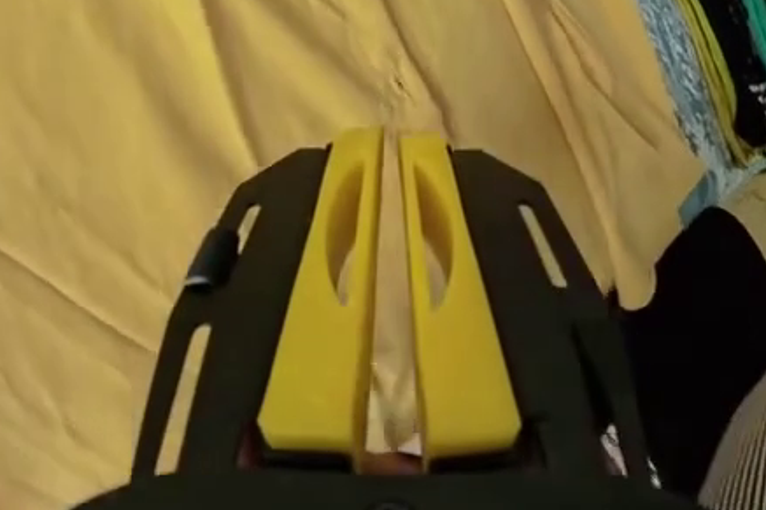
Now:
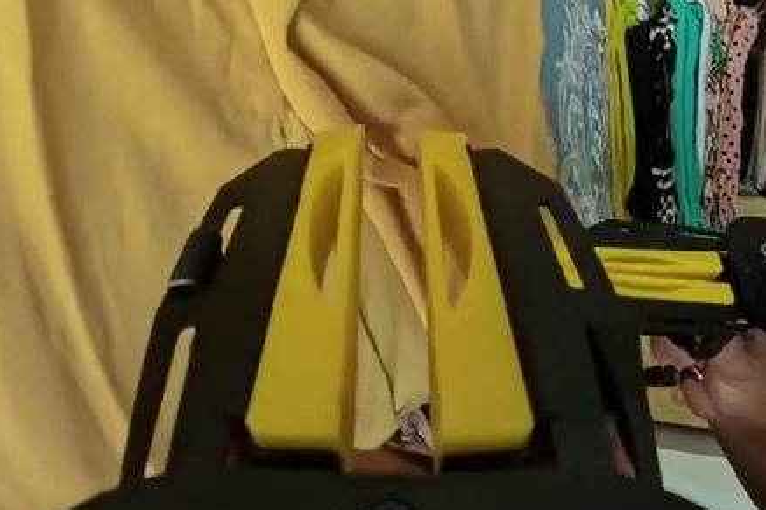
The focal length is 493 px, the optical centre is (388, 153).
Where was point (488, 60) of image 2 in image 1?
[554, 9]
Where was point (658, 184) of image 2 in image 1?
[759, 100]
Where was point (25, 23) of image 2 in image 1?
[204, 26]
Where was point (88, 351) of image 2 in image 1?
hidden
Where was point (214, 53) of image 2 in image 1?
[336, 31]
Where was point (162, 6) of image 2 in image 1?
[291, 5]
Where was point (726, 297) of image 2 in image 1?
moved
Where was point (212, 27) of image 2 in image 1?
[330, 14]
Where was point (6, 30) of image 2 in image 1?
[192, 32]
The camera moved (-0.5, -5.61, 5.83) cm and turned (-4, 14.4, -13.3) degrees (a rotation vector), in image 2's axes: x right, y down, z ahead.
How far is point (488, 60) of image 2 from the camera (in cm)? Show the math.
Match in image 1: (554, 9)
Lens distortion: too large to triangulate
Depth ≈ 34.2 cm
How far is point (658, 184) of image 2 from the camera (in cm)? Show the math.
Match in image 1: (759, 100)
Lens distortion: too large to triangulate
Depth ≈ 61.9 cm
